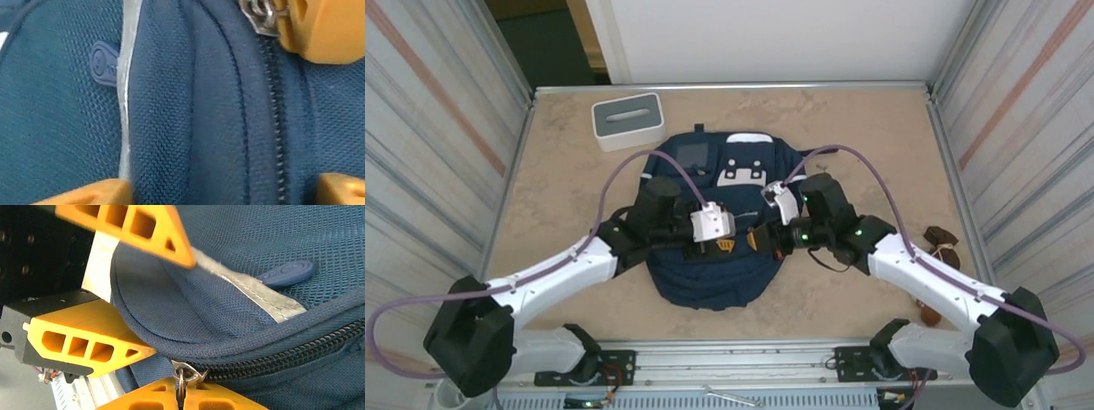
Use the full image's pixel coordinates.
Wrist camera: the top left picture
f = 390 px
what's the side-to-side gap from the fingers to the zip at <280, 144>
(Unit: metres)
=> right: 0.013 m
